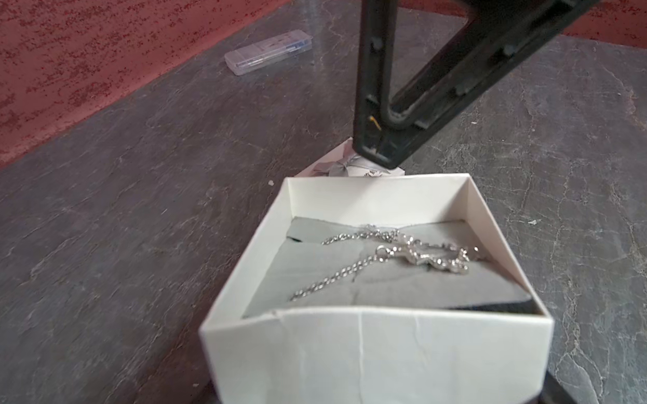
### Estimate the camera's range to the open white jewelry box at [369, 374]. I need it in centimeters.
7.4cm

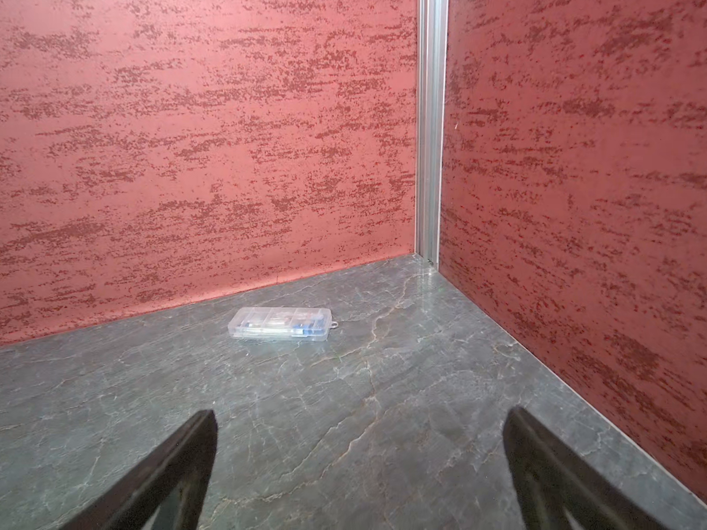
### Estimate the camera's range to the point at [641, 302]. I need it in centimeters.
24.8cm

